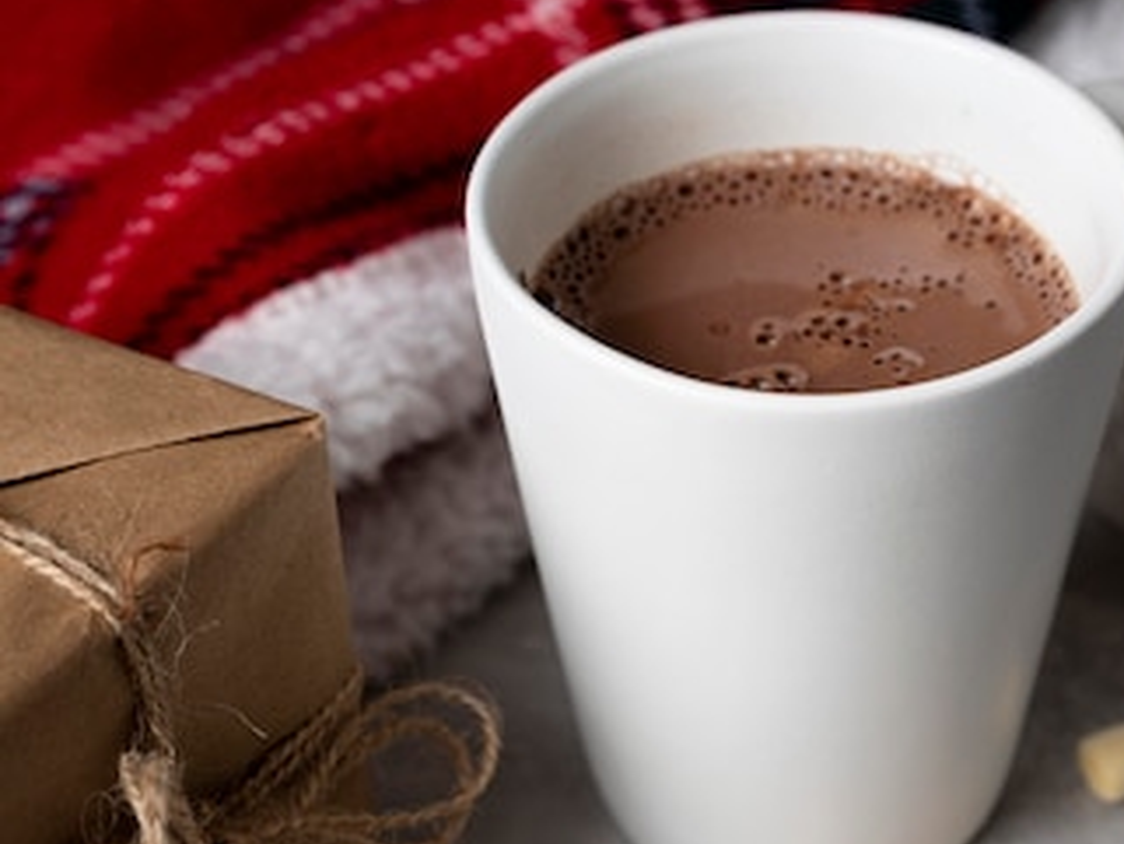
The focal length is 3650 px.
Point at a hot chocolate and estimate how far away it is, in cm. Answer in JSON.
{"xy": [810, 274], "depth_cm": 49.5}
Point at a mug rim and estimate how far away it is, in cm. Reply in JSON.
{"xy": [768, 29], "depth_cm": 50.1}
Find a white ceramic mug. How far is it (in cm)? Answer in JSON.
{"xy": [817, 516], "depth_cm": 45.5}
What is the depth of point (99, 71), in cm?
55.2
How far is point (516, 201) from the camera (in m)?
0.484
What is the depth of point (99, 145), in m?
0.545
